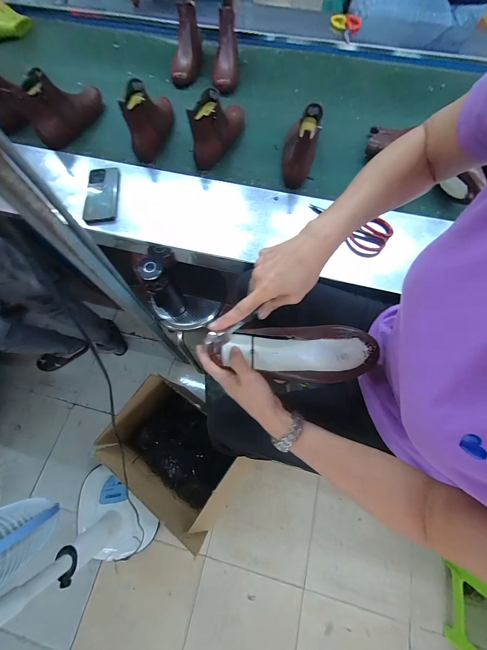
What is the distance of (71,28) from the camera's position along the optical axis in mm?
907

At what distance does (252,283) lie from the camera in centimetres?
32.2

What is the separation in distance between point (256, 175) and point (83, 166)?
46.9cm

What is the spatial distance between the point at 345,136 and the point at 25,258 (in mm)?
1029

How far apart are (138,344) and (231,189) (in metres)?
0.942

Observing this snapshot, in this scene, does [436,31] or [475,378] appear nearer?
[475,378]

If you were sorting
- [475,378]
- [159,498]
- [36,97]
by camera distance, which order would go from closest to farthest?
[475,378] < [36,97] < [159,498]

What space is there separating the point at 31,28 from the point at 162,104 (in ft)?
2.187

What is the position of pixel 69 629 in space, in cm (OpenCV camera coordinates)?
(-63.4, 111.1, 89.6)

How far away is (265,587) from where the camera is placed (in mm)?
945

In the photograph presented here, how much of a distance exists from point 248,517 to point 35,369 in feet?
3.983

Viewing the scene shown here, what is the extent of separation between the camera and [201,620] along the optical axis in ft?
2.914

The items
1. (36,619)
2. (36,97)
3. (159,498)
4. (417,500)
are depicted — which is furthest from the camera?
(36,619)

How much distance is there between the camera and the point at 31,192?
339 mm

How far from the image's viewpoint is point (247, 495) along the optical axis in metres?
1.077

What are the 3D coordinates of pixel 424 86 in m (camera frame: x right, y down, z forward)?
(0.611, -0.805, 0.829)

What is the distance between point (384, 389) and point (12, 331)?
1105 mm

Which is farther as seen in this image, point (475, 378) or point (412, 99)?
point (412, 99)

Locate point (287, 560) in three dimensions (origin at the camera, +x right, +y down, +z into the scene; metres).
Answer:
(0.178, 0.948, 0.990)

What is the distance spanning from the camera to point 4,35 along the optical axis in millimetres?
883

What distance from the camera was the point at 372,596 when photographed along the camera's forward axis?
3.125 ft

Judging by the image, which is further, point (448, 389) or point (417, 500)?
point (417, 500)

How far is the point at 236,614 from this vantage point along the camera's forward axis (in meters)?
0.903
